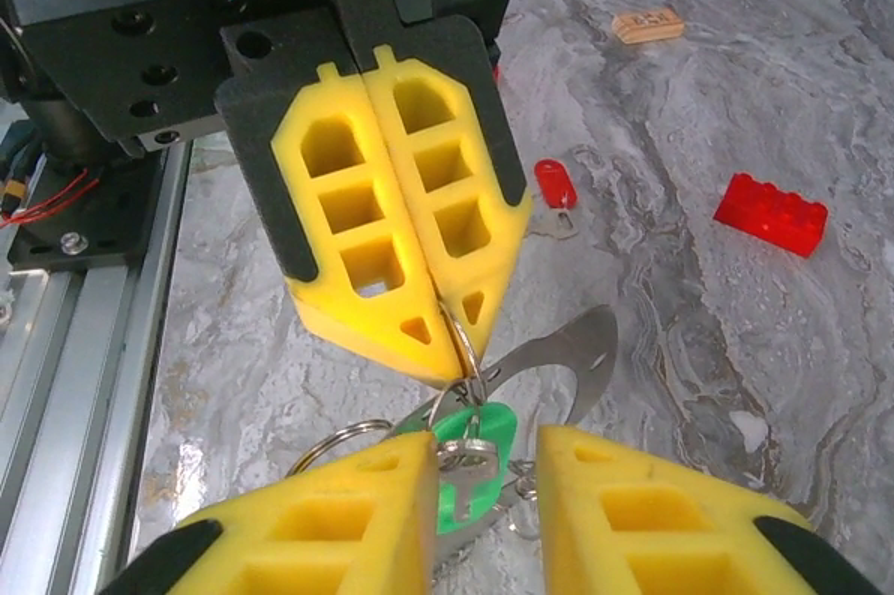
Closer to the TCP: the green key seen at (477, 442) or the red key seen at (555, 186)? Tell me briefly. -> It would be the green key.
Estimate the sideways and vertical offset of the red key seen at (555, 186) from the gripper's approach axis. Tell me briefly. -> Move 5.0 cm to the right and 6.8 cm down.
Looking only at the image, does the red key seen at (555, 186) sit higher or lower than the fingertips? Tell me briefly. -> The red key seen at (555, 186) is higher in the image.
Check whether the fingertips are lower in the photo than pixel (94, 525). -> No.
